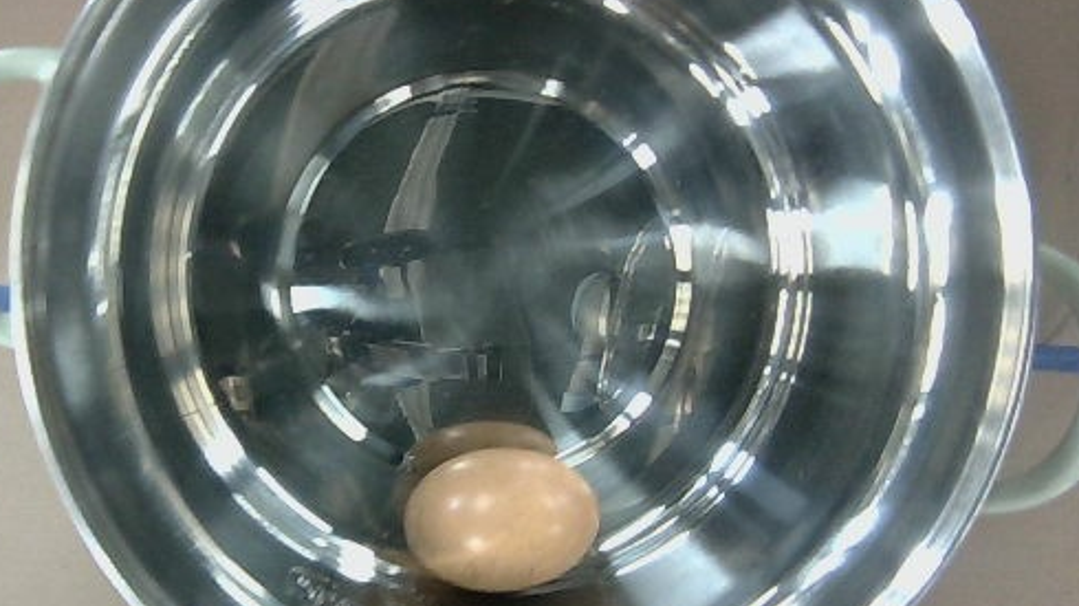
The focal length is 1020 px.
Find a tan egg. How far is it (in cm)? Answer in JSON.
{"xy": [500, 521], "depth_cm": 30.2}
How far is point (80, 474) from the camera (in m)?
0.236
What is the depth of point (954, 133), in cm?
24.7
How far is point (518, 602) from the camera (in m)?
0.307
